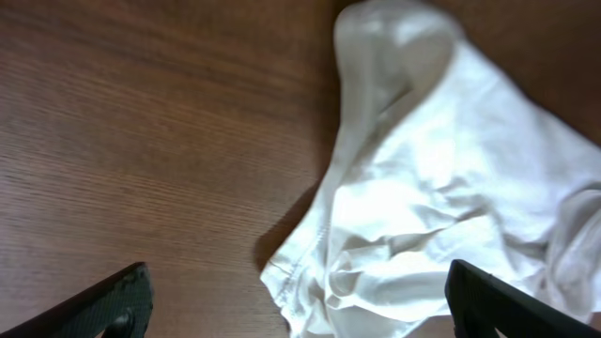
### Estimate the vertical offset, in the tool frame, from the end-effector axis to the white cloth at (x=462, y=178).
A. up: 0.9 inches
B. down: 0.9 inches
B. down: 0.9 inches

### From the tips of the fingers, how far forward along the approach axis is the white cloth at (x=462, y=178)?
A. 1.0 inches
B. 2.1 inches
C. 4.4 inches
C. 4.4 inches

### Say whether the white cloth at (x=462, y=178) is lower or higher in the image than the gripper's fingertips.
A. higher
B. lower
A. higher

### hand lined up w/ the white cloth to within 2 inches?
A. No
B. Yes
A. No

